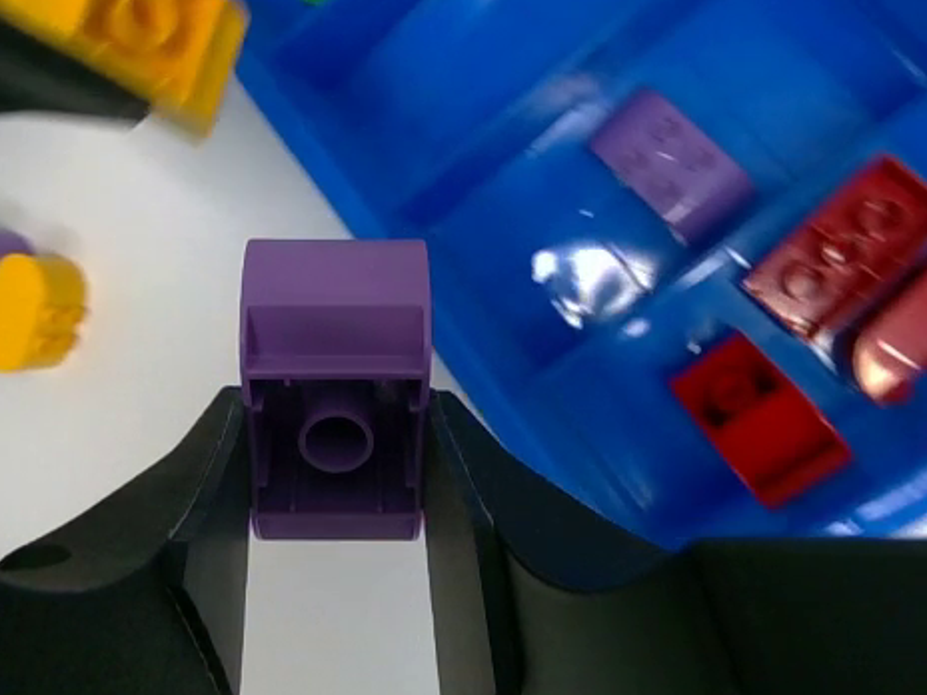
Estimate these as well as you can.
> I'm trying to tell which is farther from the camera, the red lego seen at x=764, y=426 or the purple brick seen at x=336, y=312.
the red lego
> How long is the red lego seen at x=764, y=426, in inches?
approx. 2.1 inches
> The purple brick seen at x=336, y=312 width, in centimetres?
approx. 3.2 centimetres
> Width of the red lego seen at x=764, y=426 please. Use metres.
approx. 0.032 metres
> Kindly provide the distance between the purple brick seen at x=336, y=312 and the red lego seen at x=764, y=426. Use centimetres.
approx. 19.0 centimetres
